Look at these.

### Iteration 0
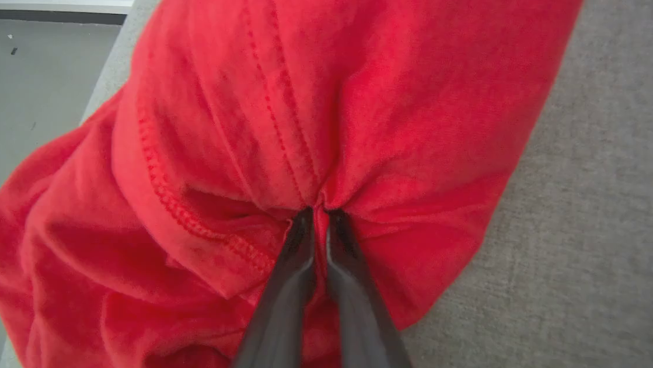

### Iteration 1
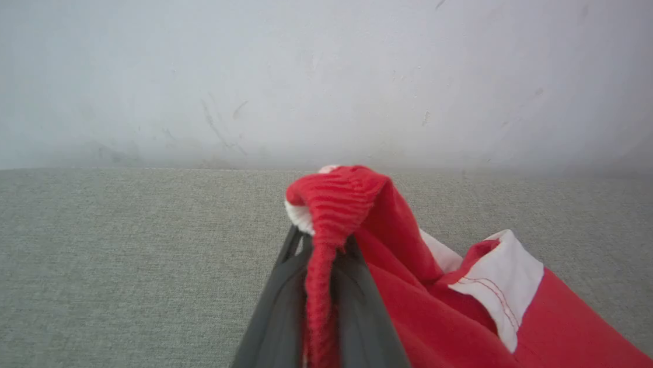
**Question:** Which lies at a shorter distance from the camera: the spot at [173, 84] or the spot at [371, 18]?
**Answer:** The spot at [371, 18]

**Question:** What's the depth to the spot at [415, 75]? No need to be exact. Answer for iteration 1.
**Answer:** 12 inches

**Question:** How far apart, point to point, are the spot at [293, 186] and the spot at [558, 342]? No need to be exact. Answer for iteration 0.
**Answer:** 4 inches

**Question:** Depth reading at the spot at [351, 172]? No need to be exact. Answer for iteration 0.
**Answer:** 4 inches

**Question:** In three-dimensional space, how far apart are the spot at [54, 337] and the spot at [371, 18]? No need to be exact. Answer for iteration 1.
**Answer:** 13 inches

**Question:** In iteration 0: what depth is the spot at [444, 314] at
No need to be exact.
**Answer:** 4 inches

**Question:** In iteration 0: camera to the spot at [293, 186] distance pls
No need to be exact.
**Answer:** 4 inches

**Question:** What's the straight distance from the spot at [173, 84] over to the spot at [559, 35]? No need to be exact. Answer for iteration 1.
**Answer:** 16 inches

